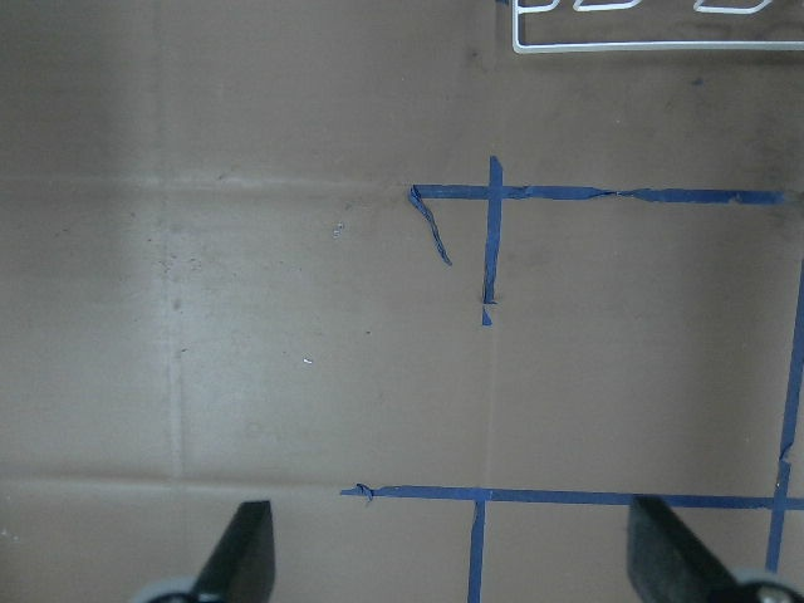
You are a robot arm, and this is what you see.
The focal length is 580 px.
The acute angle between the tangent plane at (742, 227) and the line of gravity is 90°.
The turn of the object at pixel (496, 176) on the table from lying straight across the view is 88°.
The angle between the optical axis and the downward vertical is 9°.
